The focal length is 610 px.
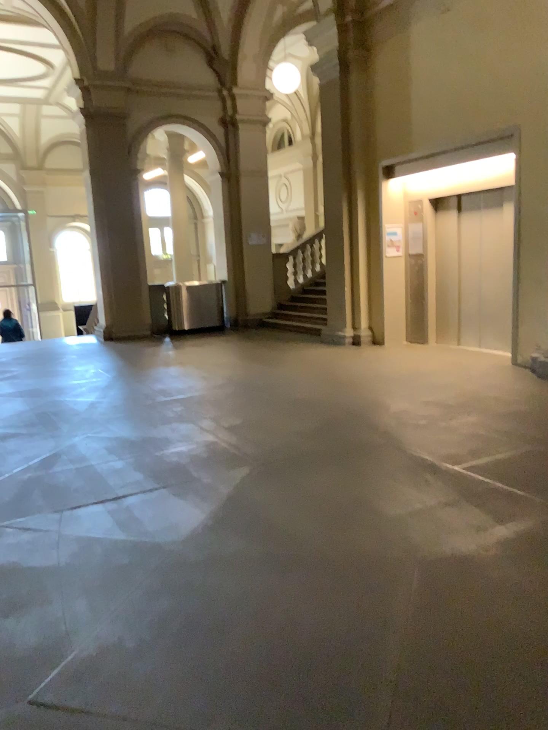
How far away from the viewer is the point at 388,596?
2.47 metres

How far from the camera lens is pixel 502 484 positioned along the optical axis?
357 centimetres

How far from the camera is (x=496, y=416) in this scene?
16.3 feet

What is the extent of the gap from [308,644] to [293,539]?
0.85m

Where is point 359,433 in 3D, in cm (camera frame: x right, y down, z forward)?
(66, 55, 472)

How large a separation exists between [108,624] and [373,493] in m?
1.72

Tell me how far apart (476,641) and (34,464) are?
3.26m

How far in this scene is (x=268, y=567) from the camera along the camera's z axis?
9.02 ft

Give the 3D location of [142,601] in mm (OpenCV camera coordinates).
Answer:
(-547, 988, 2512)

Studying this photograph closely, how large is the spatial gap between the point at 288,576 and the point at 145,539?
2.74 feet

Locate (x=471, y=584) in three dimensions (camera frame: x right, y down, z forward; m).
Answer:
(0.81, 0.92, 2.52)

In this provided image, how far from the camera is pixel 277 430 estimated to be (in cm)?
491

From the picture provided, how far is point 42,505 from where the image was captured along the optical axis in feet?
11.8

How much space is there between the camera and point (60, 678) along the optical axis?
2070mm

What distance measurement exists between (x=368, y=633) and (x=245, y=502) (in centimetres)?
139

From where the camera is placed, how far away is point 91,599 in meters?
2.56

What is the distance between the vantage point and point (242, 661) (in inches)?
82.8
